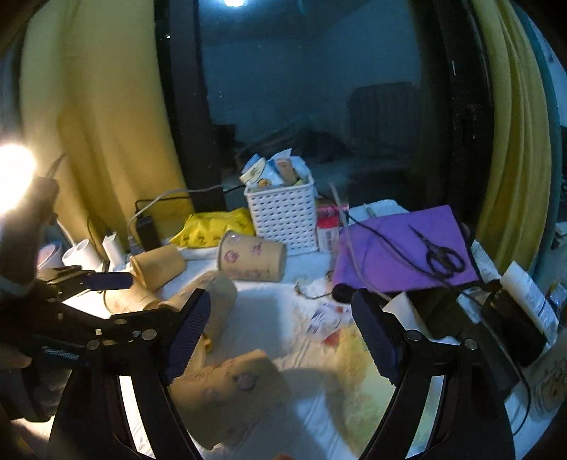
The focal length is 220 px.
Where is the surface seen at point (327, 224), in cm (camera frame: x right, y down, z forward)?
(7.2, -1.2, 32.2)

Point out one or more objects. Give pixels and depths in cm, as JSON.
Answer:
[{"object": "purple folder", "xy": [400, 248], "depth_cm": 26.1}, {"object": "patterned brown cup", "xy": [230, 389], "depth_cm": 12.0}]

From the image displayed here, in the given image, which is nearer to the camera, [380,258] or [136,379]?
[136,379]

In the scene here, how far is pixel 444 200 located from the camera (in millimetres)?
667

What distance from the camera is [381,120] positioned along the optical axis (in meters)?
0.552

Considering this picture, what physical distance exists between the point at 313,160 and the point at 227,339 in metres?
0.447

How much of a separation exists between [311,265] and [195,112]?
1.153 feet

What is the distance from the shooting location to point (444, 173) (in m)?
0.636

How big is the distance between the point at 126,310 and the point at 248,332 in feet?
0.515

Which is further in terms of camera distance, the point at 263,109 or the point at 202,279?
the point at 263,109

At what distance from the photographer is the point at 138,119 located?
0.873ft

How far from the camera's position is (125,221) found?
35.7cm

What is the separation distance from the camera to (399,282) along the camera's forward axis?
22.7 centimetres

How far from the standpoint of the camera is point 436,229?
0.270m

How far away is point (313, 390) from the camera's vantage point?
0.525ft

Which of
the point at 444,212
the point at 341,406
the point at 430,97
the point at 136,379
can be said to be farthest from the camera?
the point at 430,97

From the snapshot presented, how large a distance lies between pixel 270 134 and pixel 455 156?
65.6 cm

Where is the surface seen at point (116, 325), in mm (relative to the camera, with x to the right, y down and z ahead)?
(-95, 55, 92)
